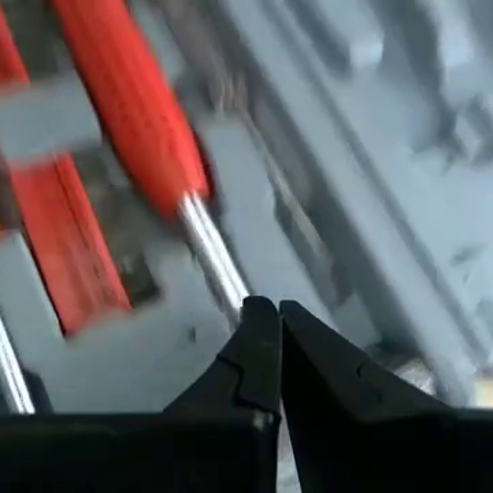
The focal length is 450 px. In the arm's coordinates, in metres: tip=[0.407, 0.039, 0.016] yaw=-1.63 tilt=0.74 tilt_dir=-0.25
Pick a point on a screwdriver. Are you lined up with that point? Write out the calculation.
Screwdriver: at (211, 267)
Where the gripper would land if it went straight down: (270, 329)
Offset right in the picture ≈ -0.018 m
Offset up in the picture ≈ 0.014 m
Picture right, in the arm's axes = (cos(yaw), sin(yaw)) = (cos(-1.63), sin(-1.63)) = (-0.059, -0.998)
Picture up, in the arm's axes = (-sin(yaw), cos(yaw)) = (0.998, -0.059)
Move = offset right × picture right + offset up × picture up = -0.018 × (-0.059, -0.998) + 0.014 × (0.998, -0.059) = (0.015, 0.017) m
New position = tip + move = (0.407, 0.039) + (0.015, 0.017) = (0.422, 0.056) m
Length of the move = √(0.015² + 0.017²) = 0.023 m
Lined up (within 0.02 m)? 0.023 ≥ 0.02, so no
